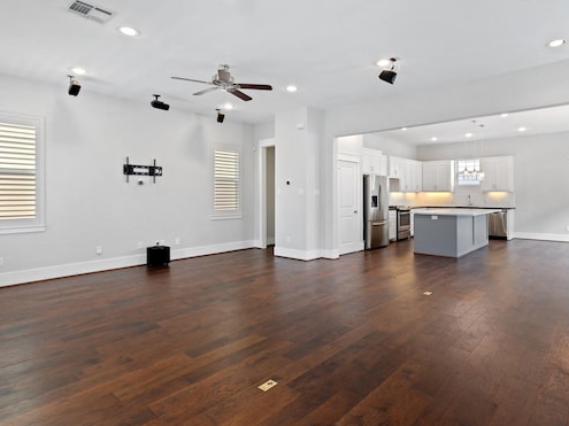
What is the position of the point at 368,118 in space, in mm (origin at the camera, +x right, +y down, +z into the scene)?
(1517, -1696, 6167)

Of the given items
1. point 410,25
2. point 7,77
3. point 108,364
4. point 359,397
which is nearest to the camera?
point 359,397

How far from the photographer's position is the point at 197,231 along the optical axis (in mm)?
7411

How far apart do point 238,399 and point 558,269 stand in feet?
19.0

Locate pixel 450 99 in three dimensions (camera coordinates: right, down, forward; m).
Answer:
(2.52, -1.73, 5.09)

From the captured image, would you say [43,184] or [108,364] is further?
[43,184]

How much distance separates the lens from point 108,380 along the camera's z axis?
255 cm

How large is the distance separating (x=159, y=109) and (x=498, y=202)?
30.5ft

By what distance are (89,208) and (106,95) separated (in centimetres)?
189

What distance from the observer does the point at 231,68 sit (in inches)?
185

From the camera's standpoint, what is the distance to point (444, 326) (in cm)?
323

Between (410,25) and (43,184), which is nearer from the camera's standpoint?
(410,25)

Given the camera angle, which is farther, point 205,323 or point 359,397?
point 205,323

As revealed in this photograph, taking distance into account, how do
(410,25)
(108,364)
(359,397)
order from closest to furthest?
(359,397), (108,364), (410,25)

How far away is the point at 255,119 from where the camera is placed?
7.91 m

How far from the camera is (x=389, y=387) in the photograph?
7.47 ft

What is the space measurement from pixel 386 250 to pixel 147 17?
6281mm

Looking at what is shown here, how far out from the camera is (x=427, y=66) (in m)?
4.39

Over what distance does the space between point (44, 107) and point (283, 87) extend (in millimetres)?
3567

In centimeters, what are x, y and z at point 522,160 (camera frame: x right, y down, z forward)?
(673, -150, 938)

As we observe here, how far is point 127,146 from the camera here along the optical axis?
6.39 meters

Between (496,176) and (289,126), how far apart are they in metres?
6.69

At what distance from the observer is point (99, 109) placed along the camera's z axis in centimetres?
607
